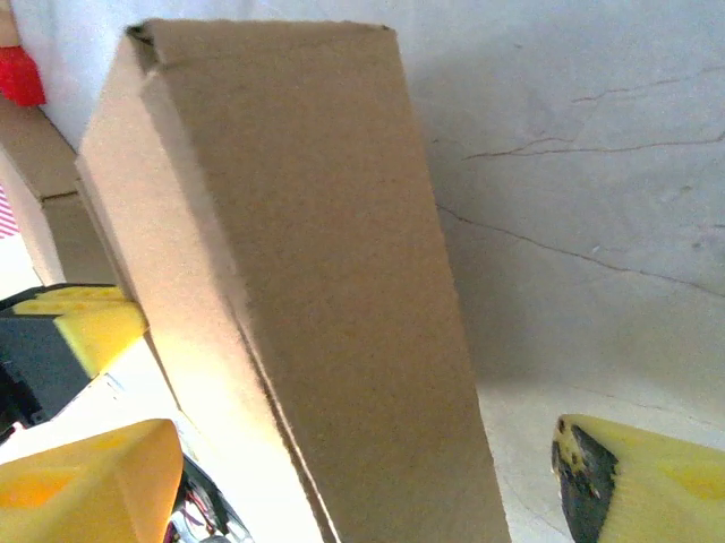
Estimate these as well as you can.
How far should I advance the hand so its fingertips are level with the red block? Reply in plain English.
Along where the gripper points, the separation between its tips and the red block is 28.9 cm.
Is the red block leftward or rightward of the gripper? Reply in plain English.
With the gripper as reference, the red block sits to the left.
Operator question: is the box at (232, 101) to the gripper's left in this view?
Yes
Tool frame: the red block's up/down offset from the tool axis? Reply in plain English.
Seen from the wrist camera, the red block sits off the gripper axis vertically, at 5.3 cm up.
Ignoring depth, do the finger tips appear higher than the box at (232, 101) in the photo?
No.
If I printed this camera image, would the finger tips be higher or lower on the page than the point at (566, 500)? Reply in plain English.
The finger tips are higher in the camera image.
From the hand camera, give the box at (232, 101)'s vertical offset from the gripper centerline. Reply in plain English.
In the eye-in-hand camera, the up/down gap between the gripper's aim and the box at (232, 101) is 6.7 cm up.
